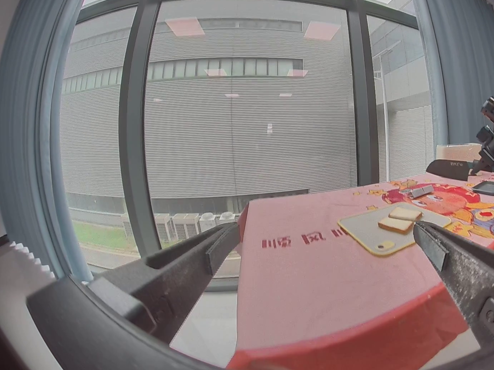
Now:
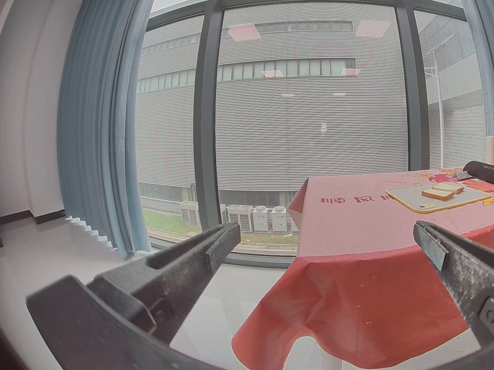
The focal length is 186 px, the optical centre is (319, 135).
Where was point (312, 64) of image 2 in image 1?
[258, 63]
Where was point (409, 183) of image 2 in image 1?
[362, 206]
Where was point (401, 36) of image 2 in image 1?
[352, 41]
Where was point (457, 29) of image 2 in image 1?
[404, 36]
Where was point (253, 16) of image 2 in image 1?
[196, 9]
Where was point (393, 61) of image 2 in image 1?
[342, 66]
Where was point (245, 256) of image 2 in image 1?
hidden
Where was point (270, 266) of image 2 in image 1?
[220, 291]
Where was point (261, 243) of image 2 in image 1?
hidden
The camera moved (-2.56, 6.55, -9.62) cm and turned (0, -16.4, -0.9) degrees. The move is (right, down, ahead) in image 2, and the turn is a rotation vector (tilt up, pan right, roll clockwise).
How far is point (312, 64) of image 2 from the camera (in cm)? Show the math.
Match in image 1: (258, 63)
Lens distortion: small
Corrected for the turn = (258, 63) rotated by (0, 16.4, 0.9) degrees = (314, 66)
Disparity in x = 314 − 312 = 2 px, too small to triangulate
Depth by eye ≈ 124.8 cm
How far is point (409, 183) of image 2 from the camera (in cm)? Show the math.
Match in image 1: (362, 206)
Lens distortion: too large to triangulate
Depth by eye ≈ 60.6 cm
